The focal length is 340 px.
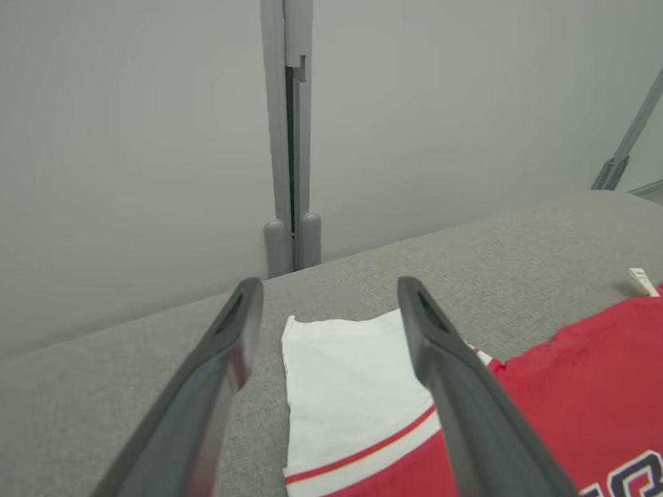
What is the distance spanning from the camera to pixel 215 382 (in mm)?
71

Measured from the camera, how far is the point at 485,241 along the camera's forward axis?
389 millimetres

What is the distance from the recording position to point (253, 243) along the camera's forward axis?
2.041 ft

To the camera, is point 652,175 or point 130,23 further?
point 652,175

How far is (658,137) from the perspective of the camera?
0.984 meters

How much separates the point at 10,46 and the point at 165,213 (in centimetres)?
24.9

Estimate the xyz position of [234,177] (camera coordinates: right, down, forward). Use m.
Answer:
(-0.150, -0.111, 0.534)

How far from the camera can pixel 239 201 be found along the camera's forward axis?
0.562m

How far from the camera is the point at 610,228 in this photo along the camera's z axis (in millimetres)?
429

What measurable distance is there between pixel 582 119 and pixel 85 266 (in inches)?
42.58

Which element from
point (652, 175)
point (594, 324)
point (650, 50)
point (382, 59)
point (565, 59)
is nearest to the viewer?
point (594, 324)

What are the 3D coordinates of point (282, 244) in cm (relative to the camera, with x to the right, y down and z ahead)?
(-9.0, -0.7, 63.7)

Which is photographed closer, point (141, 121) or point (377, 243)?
point (141, 121)

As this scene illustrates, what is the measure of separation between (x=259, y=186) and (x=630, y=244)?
0.522m

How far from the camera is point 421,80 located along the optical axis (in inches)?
22.69

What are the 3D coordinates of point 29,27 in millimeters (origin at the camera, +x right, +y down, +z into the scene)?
(-310, -227, 341)

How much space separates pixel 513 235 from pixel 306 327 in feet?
0.933

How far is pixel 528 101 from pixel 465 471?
2.719ft

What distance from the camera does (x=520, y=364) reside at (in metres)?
0.235

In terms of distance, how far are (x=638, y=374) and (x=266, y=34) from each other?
0.526 metres

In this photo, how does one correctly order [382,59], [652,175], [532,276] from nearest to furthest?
[532,276] < [382,59] < [652,175]

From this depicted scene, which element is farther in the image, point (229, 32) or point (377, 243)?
point (377, 243)

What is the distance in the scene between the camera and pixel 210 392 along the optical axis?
69 mm
